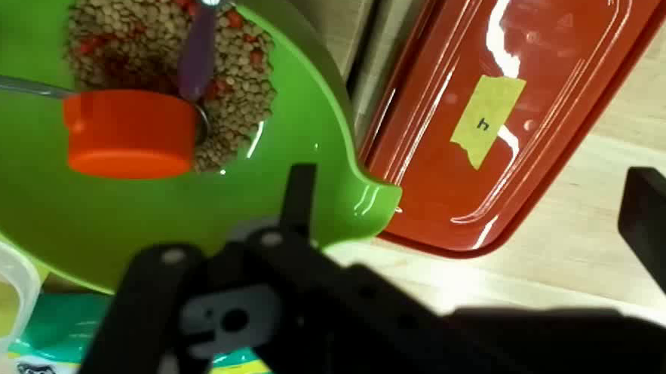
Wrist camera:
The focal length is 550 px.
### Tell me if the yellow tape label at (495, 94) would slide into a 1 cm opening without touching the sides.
no

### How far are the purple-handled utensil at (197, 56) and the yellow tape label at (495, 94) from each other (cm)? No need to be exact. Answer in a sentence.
It's about 16 cm.

